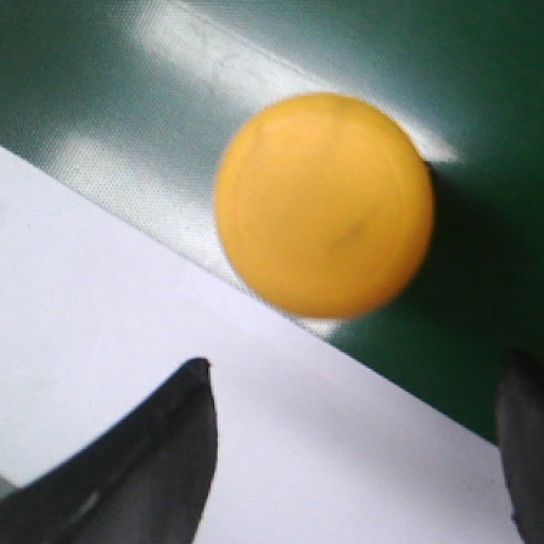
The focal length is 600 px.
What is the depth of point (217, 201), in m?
0.10
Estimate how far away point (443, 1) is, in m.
0.17
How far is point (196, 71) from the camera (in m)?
0.18
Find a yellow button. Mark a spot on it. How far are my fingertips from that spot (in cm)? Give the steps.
Where the fingertips would meet: pixel (367, 402), depth ≈ 11.7 cm
Yellow button: pixel (325, 209), depth ≈ 9.5 cm
Ahead = object depth - fingertip depth = 9.5 - 11.7 = -2.2 cm
Right of the fingertips ≈ -0.7 cm
Down from the fingertips ≈ -3.6 cm
Straight-line distance = √(ahead² + right² + down²) = √((-2.2)² + (-0.7)² + (-3.6)²) = 4.3 cm
